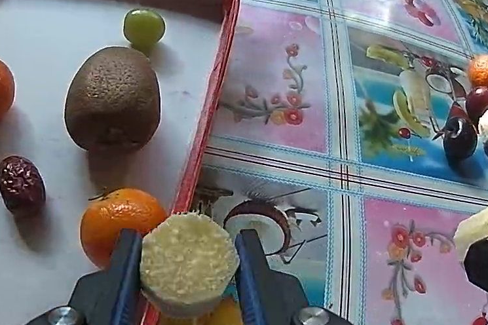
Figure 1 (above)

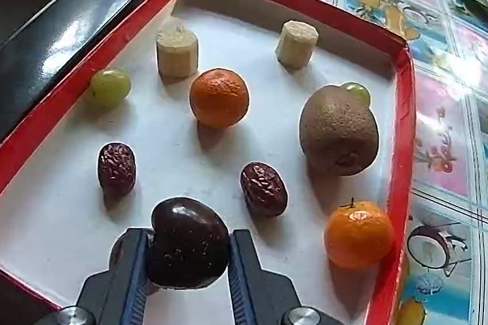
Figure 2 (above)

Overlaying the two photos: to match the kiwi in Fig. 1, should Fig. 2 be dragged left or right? left
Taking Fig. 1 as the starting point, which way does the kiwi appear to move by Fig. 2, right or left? right
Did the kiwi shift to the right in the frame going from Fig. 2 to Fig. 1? no
